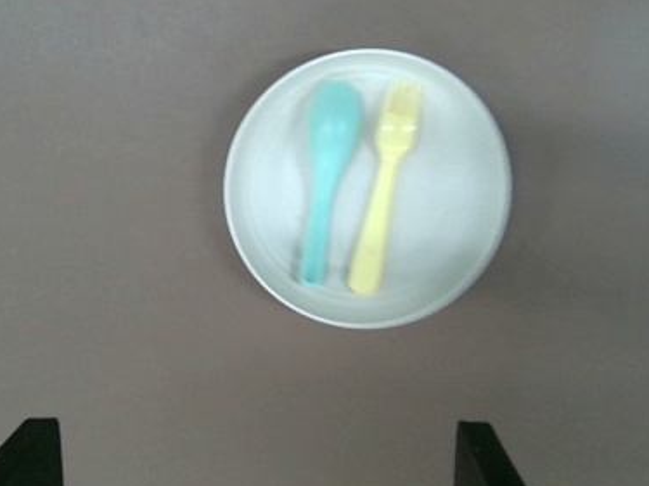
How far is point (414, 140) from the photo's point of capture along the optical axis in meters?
0.468

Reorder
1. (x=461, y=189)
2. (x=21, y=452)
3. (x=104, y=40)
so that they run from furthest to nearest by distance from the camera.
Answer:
1. (x=461, y=189)
2. (x=104, y=40)
3. (x=21, y=452)

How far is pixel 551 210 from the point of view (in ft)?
1.610

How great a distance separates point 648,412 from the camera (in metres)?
0.536

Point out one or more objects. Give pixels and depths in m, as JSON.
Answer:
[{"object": "fork", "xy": [381, 191], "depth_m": 0.474}, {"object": "plate", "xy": [450, 187], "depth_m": 0.479}, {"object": "spoon", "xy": [326, 180], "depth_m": 0.464}]

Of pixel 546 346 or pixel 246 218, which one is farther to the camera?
pixel 546 346

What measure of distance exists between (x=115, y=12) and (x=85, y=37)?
0.085 ft

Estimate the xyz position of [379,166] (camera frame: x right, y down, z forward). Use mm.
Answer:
(39, -54, 472)

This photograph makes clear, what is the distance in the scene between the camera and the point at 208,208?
47.6cm

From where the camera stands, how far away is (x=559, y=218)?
0.493 metres

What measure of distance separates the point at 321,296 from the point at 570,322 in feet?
0.622

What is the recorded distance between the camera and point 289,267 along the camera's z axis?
488 millimetres

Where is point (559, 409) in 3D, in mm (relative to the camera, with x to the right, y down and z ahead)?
(182, 128, 531)

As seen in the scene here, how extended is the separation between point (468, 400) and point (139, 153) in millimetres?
309

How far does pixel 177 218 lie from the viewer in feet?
1.563

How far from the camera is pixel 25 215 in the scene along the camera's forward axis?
18.45 inches

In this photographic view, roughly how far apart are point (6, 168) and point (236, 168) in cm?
16.2

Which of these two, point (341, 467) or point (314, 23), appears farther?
point (341, 467)
